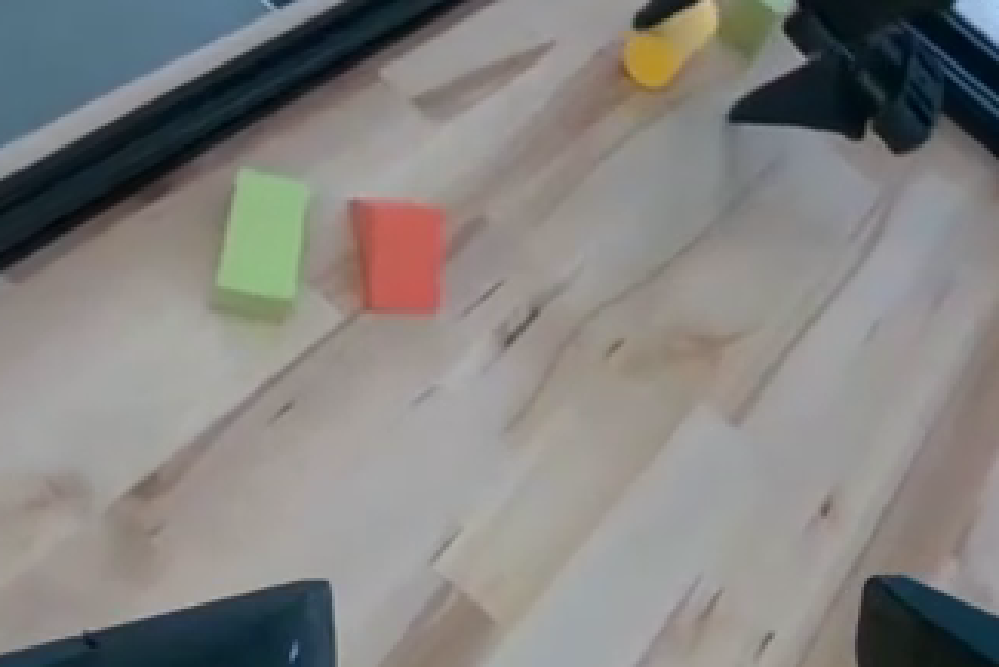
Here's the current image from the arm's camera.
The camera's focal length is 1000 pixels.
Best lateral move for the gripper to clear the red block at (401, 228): right.
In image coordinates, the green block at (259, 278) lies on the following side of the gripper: left.
